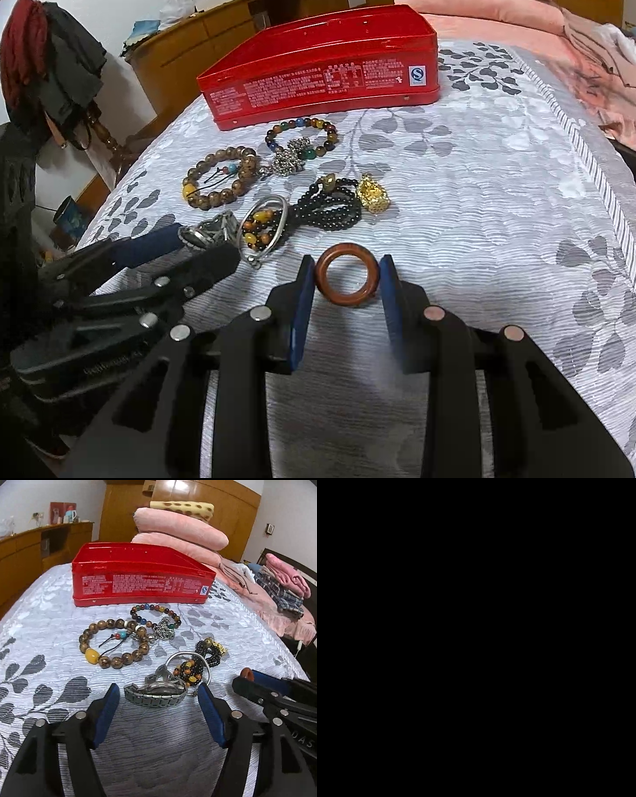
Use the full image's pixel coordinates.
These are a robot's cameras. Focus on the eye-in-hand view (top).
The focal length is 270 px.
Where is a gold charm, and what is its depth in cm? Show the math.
Location: (374, 193)
Edges: (357, 184), (386, 209)
Span in the image = sqrt((386 - 357)^2 + (209 - 184)^2) = 38 px
Actual span ≈ 2.4 cm
Distance = focal length * actual span / span in the image = 270 * 2.4 / 38 = 17.1 cm
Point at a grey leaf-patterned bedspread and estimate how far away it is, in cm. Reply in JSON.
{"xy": [500, 217], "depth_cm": 14.0}
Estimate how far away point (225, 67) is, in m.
0.283
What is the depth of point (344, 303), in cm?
11.7
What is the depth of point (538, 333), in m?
0.090
